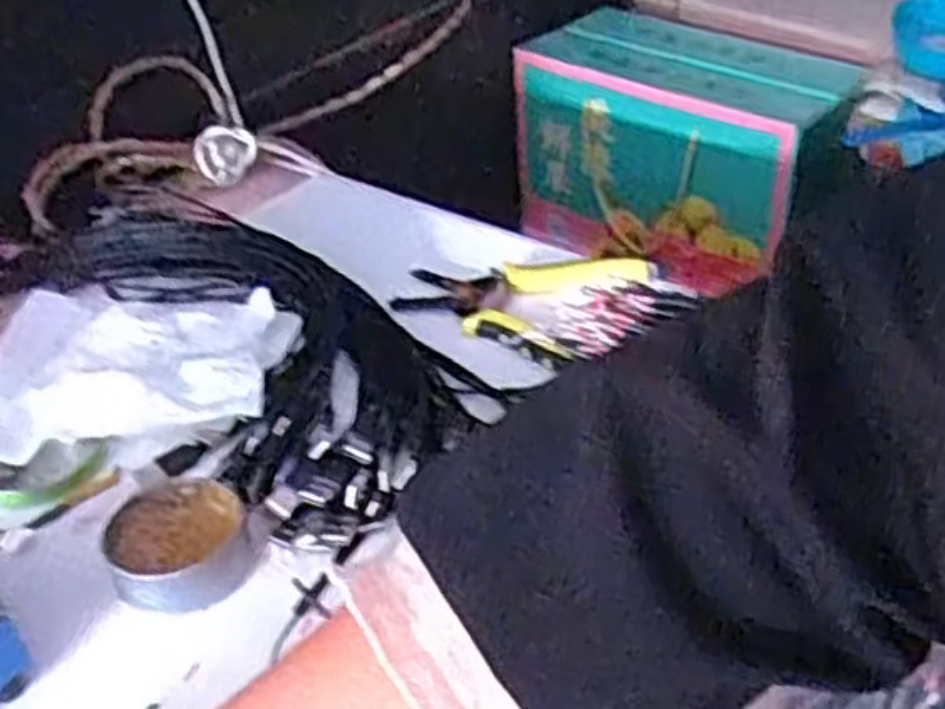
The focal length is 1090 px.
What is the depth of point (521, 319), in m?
0.670
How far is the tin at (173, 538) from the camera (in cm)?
51.7
